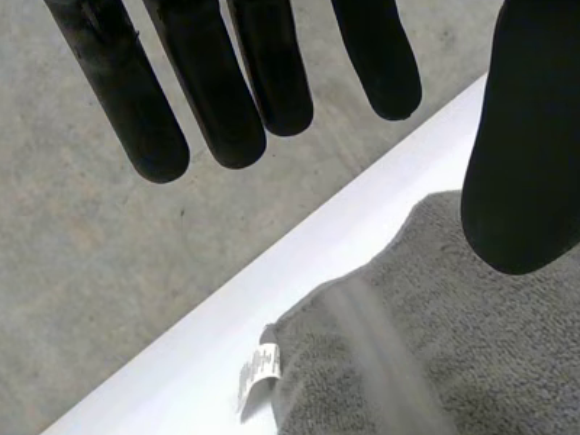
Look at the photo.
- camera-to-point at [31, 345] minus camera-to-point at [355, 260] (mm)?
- 152 mm.
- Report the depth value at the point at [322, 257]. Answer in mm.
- 580 mm.
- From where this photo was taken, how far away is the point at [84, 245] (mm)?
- 671 mm.
